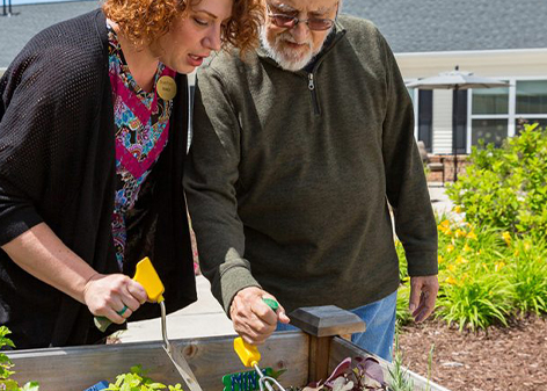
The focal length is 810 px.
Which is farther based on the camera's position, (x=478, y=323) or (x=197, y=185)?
(x=478, y=323)

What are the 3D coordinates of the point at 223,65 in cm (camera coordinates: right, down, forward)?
(-13, -33, 206)

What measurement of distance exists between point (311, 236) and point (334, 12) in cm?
58

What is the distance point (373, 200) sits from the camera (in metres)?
2.21

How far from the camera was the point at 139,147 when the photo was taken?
1838 mm

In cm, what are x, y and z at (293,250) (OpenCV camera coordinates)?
(5, 15, 218)

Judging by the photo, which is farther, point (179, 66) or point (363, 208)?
point (363, 208)

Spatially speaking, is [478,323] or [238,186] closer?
[238,186]

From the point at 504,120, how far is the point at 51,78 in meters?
15.6

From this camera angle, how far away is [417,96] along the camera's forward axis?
16.8 meters

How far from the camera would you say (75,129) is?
1624 mm

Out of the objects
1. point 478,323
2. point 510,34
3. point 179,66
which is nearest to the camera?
point 179,66

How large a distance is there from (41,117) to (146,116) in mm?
309

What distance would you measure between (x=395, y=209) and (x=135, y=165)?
0.93 meters

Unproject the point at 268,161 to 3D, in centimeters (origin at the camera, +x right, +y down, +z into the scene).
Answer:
(-1, -9, 206)

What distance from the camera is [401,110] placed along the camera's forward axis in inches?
90.7

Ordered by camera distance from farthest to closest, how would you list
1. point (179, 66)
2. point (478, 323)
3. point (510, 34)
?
point (510, 34), point (478, 323), point (179, 66)

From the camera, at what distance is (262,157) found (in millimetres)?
2063

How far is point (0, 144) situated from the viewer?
1.58 meters

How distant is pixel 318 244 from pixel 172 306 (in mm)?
422

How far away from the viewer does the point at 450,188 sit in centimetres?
689

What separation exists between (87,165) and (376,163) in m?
0.87

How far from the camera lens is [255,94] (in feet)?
6.76
